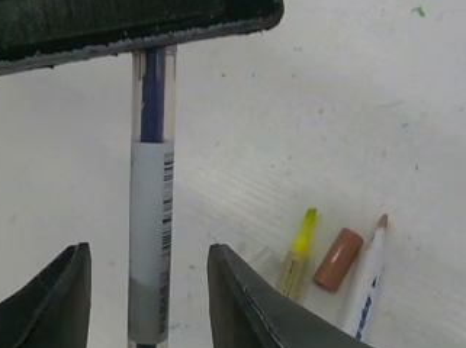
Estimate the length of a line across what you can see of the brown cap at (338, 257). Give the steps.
Actual size ~ 3.1 cm
Edges: (322, 287), (354, 232)
Size in the image = sqrt((354 - 322)**2 + (287 - 232)**2) = 64 px
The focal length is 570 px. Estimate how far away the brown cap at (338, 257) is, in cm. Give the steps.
Distance = focal length * actual size / size in the image = 570 * 3.1 / 64 = 27.6 cm
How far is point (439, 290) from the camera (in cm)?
25.7
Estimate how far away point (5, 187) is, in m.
0.395
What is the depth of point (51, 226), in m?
0.365
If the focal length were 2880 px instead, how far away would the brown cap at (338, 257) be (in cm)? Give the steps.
Distance = focal length * actual size / size in the image = 2880 * 3.1 / 64 = 139.5 cm
